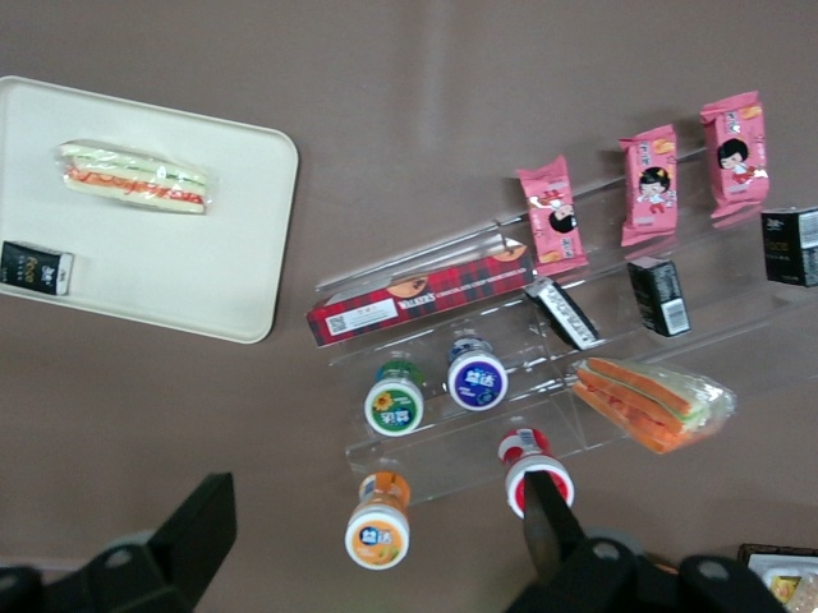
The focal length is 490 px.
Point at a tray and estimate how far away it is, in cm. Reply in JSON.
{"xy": [166, 276], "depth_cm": 62.5}
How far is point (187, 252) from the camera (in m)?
0.62
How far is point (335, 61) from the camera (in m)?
0.58
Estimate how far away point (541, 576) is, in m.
0.12
